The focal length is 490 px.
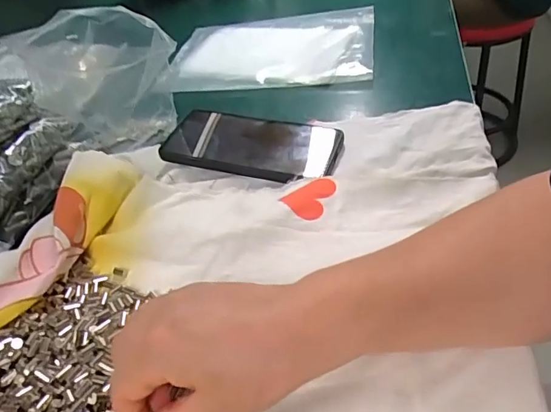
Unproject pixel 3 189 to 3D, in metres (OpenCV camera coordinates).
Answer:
(-0.220, -0.013, 0.393)

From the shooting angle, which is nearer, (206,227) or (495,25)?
(206,227)

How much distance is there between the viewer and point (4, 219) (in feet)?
1.309

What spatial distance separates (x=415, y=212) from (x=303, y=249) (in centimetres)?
9.2

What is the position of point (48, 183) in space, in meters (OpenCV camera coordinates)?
(-0.209, -0.020, 0.448)

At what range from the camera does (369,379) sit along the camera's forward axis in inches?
10.80

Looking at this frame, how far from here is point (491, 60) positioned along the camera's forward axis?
4.533ft

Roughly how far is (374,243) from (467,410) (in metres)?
0.134

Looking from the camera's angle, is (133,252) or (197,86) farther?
(197,86)

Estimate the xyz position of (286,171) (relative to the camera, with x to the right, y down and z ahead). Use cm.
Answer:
(0.9, -2.9, 41.5)

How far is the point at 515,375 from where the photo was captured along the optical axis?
264mm

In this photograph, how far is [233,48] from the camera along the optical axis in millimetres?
632

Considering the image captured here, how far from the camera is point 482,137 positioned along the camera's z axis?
43.2cm

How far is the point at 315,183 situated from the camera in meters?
0.395

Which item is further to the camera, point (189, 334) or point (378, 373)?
point (378, 373)

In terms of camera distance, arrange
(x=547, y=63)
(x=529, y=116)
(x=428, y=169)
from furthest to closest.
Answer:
1. (x=529, y=116)
2. (x=547, y=63)
3. (x=428, y=169)

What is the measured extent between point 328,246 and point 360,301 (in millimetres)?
119

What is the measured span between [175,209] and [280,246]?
10.4 centimetres

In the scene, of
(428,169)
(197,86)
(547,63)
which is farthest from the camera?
(547,63)

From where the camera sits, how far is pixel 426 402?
26.2cm

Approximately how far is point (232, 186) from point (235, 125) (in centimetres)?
7.8

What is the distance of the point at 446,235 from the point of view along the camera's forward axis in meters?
0.280

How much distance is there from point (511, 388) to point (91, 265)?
0.298 metres
